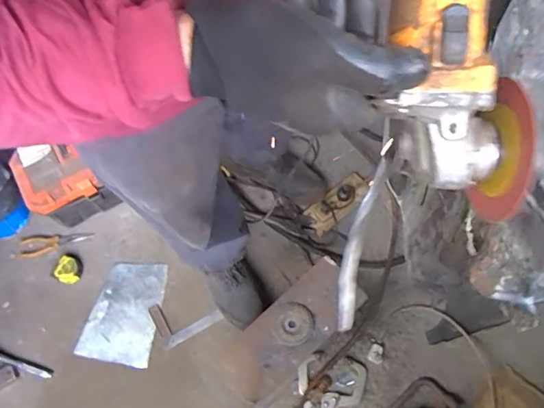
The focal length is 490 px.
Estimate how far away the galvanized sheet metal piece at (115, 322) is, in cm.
126.8
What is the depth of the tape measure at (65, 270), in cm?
129.0
